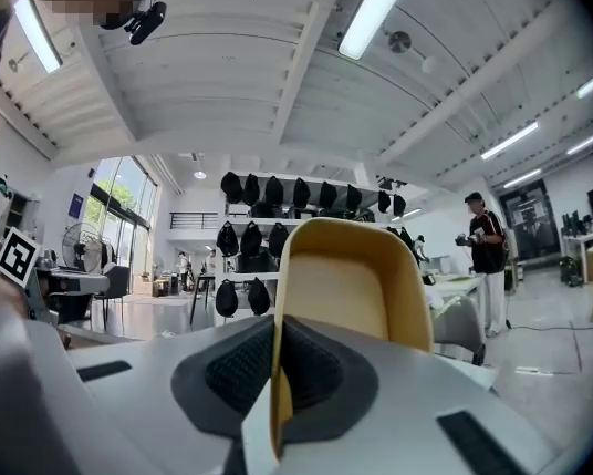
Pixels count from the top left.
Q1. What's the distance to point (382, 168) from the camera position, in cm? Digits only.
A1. 268.7

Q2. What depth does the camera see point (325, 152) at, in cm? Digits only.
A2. 229.4

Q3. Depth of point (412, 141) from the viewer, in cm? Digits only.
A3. 203.1

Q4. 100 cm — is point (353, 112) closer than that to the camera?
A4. no

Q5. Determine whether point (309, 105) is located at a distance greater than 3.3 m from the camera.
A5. no

